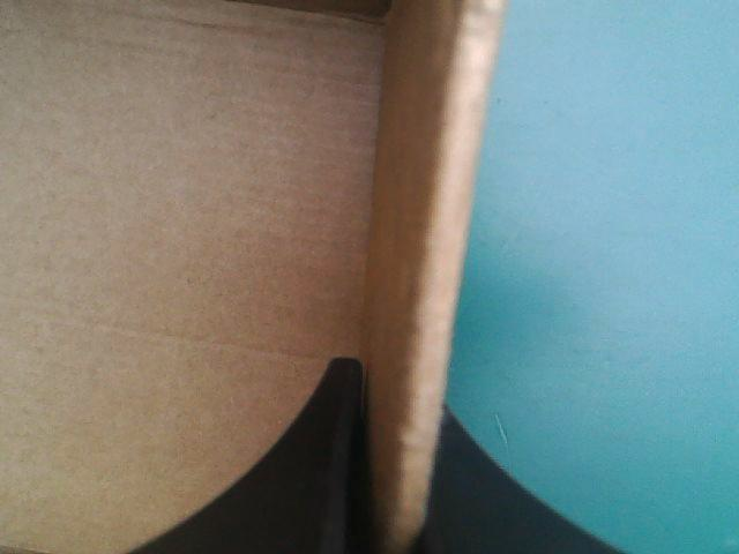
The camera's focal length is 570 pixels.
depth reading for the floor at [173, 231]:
6.4 in
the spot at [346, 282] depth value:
6.4 in
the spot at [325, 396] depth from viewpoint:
3.9 in
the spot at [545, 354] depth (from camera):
6.5 in
